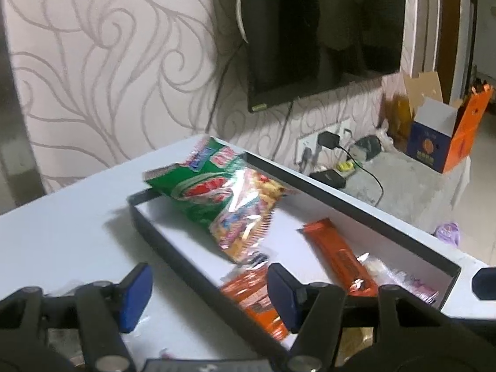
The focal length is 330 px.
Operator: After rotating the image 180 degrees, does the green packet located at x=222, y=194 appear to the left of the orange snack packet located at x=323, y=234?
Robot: no
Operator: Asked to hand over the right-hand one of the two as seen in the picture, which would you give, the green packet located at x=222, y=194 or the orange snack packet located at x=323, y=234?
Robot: the orange snack packet
